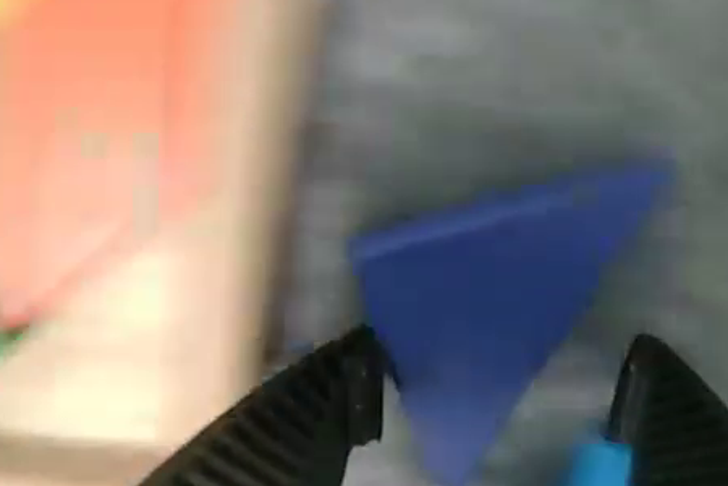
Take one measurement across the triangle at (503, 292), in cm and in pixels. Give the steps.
Physical size ~ 3.0 cm
Edges: (401, 221), (567, 337)
Size in pixels = sqrt((567 - 401)**2 + (337 - 221)**2) = 203 px
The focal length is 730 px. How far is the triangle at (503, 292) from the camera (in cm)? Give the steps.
Distance = focal length * physical size / size in pixels = 730 * 3.0 / 203 = 10.8 cm
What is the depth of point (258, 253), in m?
0.108
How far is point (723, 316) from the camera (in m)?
0.116
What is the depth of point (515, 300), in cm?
10.6
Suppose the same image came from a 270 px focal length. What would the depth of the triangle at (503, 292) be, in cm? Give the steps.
Distance = focal length * physical size / size in pixels = 270 * 3.0 / 203 = 4.0 cm
